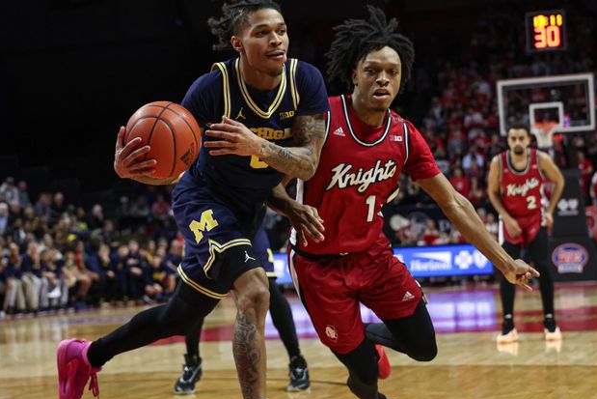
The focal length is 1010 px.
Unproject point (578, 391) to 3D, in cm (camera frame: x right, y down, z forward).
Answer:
(157, 108, 568)

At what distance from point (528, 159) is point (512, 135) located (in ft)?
0.84

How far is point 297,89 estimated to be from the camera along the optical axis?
454cm

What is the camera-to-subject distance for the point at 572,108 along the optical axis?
63.1 feet

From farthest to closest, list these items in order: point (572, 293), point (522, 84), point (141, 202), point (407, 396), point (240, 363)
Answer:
point (141, 202) → point (522, 84) → point (572, 293) → point (407, 396) → point (240, 363)

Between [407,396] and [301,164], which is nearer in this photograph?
[301,164]

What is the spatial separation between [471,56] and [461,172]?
7.28 meters

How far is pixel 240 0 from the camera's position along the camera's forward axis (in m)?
4.47

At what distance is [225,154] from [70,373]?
4.25ft

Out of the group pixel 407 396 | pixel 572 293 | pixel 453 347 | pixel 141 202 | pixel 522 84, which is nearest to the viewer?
pixel 407 396

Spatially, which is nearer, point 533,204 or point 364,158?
point 364,158

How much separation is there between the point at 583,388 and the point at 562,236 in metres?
13.1

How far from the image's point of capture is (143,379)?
7.36m

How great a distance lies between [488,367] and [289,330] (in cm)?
152

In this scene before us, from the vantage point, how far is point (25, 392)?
22.3ft

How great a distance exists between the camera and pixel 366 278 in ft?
15.6

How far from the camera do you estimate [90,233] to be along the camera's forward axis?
21.4 meters

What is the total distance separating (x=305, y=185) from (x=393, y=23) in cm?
89

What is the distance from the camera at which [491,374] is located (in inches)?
261

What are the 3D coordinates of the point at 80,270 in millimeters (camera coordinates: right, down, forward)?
(-4221, 1363, 19399)

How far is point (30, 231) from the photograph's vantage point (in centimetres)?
1948

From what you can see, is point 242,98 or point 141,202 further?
point 141,202

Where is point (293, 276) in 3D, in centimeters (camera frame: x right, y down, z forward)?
(-2, 38, 492)
